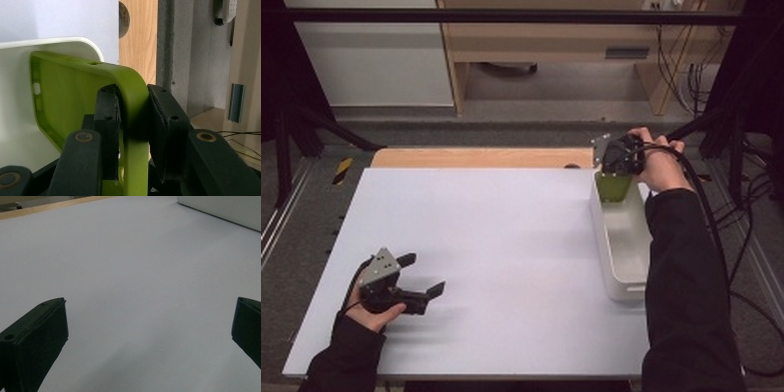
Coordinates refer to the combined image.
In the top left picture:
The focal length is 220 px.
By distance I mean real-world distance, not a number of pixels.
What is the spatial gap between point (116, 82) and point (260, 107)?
1261 mm

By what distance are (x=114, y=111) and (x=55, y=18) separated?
0.556ft

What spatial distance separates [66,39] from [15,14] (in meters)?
0.096

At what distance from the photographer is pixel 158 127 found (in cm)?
8.2

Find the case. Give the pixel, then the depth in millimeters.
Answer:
[71,95], 166 millimeters

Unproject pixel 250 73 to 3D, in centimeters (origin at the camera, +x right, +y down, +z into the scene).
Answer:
(61.2, -12.7, 116.1)

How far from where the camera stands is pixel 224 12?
5.153 feet

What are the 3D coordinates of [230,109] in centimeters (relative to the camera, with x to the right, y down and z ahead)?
(55.8, 6.3, 127.2)

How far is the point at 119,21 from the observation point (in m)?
0.294

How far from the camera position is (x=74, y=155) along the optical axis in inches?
2.41

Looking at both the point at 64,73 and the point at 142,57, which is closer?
the point at 64,73

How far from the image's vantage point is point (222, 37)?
5.870 ft

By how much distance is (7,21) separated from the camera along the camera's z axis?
18.0cm

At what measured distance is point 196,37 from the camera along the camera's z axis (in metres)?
1.529

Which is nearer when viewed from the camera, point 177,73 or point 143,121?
point 143,121

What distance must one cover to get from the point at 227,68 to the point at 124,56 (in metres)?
1.864

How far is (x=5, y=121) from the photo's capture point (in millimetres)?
195

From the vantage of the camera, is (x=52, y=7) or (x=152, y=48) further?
(x=152, y=48)
